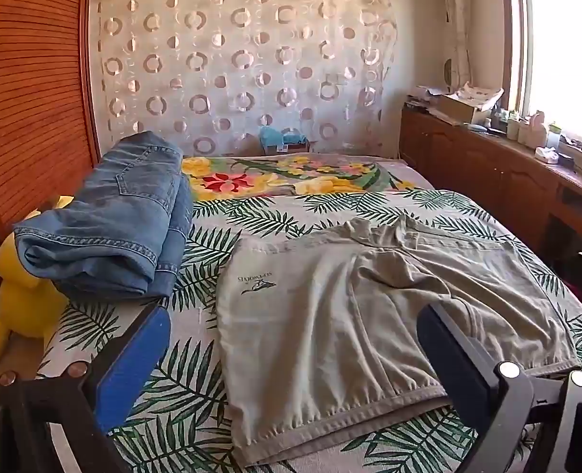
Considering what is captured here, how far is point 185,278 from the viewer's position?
0.325 metres

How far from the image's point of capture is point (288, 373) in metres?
0.221

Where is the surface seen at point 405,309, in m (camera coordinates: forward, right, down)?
(0.275, 0.115, 0.074)

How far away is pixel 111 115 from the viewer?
1.722 m

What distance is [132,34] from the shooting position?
4.755 ft

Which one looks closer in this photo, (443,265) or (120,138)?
(443,265)

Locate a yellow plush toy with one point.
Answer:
(20,296)

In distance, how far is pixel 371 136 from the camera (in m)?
2.107

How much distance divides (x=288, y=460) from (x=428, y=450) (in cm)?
10.3

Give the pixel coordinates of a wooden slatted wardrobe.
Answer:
(13, 96)

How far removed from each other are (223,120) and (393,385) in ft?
6.609

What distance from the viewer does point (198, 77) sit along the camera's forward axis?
171.6cm

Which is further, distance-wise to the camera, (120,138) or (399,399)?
(120,138)

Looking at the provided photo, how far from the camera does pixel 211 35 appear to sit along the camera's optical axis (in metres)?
1.578

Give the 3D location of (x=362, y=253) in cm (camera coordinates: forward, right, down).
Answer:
(35.5, 8.8, 2.2)

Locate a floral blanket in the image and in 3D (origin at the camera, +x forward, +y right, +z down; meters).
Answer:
(290, 175), at (1.238, -0.002, -0.260)

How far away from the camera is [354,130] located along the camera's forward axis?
2.064 meters

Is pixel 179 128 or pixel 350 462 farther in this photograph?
pixel 179 128

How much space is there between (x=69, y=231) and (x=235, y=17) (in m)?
1.944

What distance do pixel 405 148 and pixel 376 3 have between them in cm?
116.3

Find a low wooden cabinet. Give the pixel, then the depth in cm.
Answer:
[514,172], 112.4 cm
